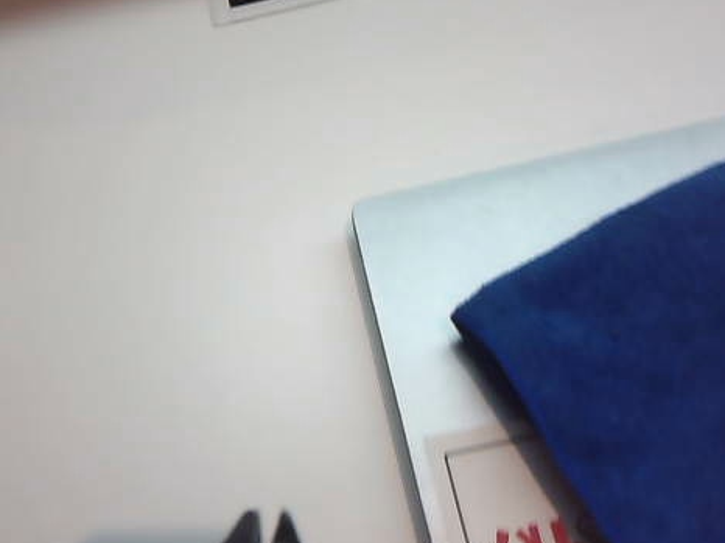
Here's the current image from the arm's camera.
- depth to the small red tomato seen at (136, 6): Can't see any small red tomato.
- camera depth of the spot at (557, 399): 28 cm.
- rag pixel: (665, 366)
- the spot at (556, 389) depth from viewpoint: 28 cm.
